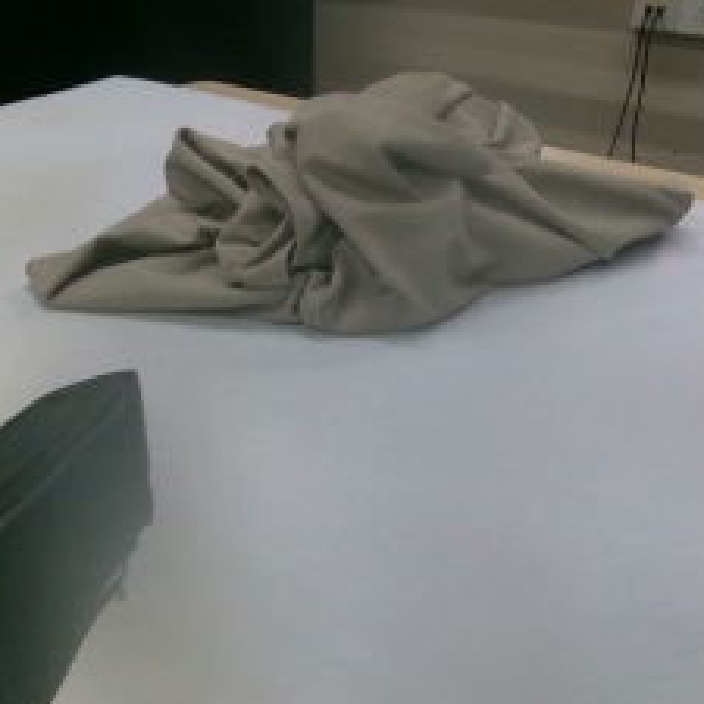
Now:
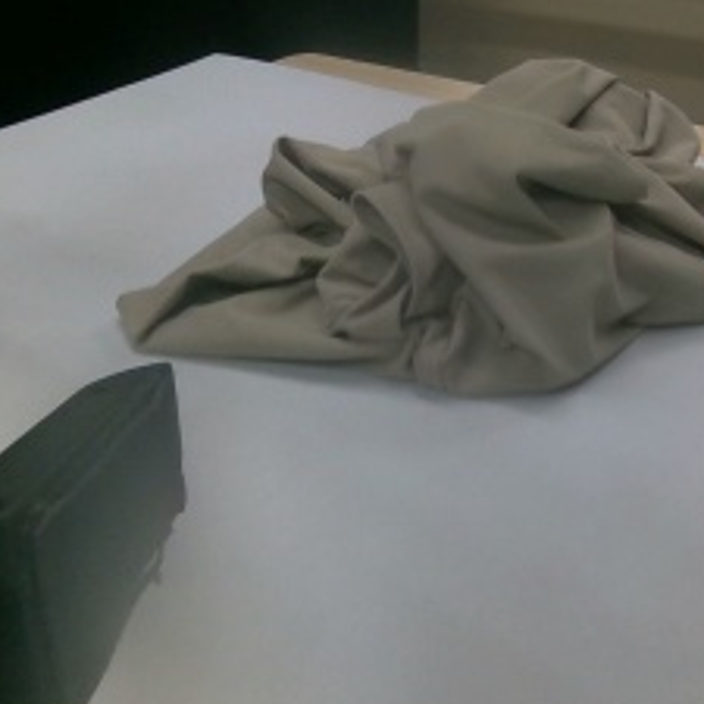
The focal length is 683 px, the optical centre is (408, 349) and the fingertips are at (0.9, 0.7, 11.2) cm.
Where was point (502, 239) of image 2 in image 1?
[372, 200]
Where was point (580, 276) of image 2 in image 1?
[436, 230]
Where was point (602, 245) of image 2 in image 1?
[454, 207]
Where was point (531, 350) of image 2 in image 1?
[397, 290]
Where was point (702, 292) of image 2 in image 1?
[540, 254]
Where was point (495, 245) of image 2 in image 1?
[366, 204]
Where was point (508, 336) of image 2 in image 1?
[378, 279]
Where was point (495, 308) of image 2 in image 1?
[367, 255]
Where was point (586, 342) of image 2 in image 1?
[444, 287]
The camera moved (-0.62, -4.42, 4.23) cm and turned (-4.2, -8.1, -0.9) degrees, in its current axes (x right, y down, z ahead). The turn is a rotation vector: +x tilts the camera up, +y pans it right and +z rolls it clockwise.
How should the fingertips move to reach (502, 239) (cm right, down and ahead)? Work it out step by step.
In image 1: (372, 200)
Lens distortion: small
With the camera's turn undone = (372, 200) rotated by (4.2, 8.1, 0.9) degrees = (472, 146)
Parallax in y = 146 − 239 = -93 px
Pixels from centre = 146 − 349 = -203 px
Depth = (focal length × move down − pixels from centre × move ahead) ÷ parallax = (683 × (-4.42) − (-203) × 4.23) ÷ (-93) = (-3018.86 − (-858.69)) ÷ (-93) = -2160.17 ÷ (-93) = 23.2 cm
Right of the camera = (x − centre x) × depth ÷ focal length = (502 − 408) × 23.2 ÷ 683 = 3.2 cm
Down from the camera = (y − centre y) × depth ÷ focal length = (239 − 349) × 23.2 ÷ 683 = -3.7 cm
Offset = (right, down, depth) − fingertips = (3.2, -3.7, 23.2) − (0.9, 0.7, 11.2) = (2.3, -4.4, 12.0) cm
Between the fingers? no
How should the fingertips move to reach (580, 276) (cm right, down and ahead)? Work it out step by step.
In image 1: (436, 230)
Lens distortion: small
With the camera's turn undone = (436, 230) rotated by (4.2, 8.1, 0.9) degrees = (538, 176)
Parallax in y = 176 − 276 = -100 px
Pixels from centre = 176 − 349 = -173 px
Depth = (focal length × move down − pixels from centre × move ahead) ÷ parallax = (683 × (-4.42) − (-173) × 4.23) ÷ (-100) = (-3018.86 − (-731.79)) ÷ (-100) = -2287.07 ÷ (-100) = 22.9 cm
Right of the camera = (x − centre x) × depth ÷ focal length = (580 − 408) × 22.9 ÷ 683 = 5.8 cm
Down from the camera = (y − centre y) × depth ÷ focal length = (276 − 349) × 22.9 ÷ 683 = -2.4 cm
Offset = (right, down, depth) − fingertips = (5.8, -2.4, 22.9) − (0.9, 0.7, 11.2) = (4.9, -3.1, 11.7) cm
Between the fingers? no
